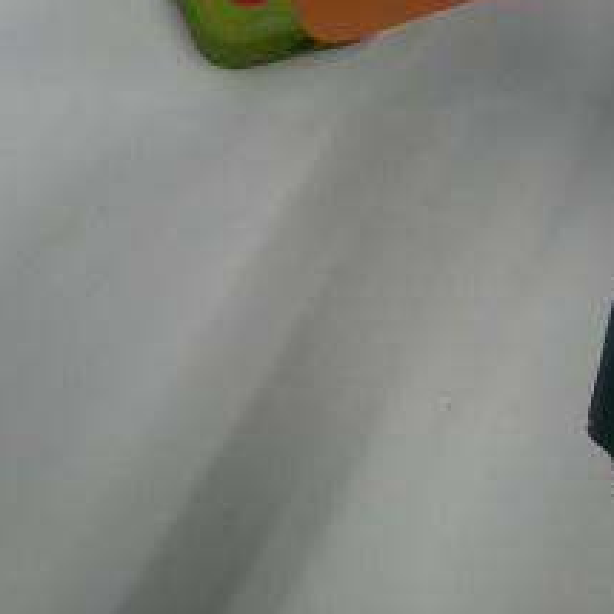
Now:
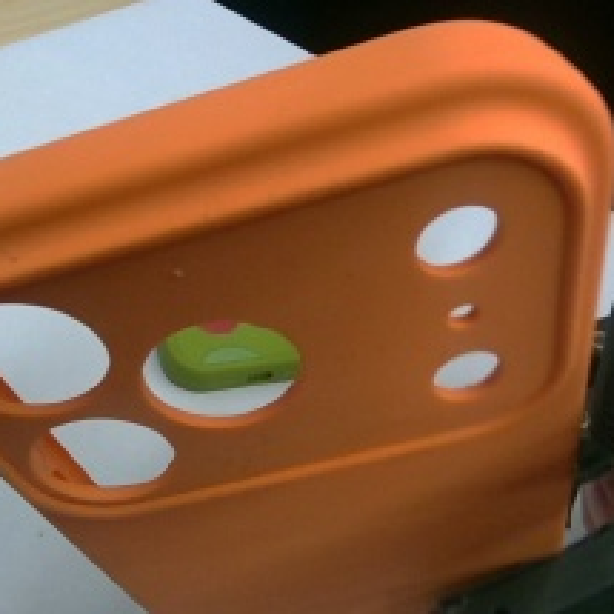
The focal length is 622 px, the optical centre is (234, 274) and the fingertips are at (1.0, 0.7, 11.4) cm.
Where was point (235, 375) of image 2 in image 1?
[275, 45]
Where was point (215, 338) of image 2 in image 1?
[247, 10]
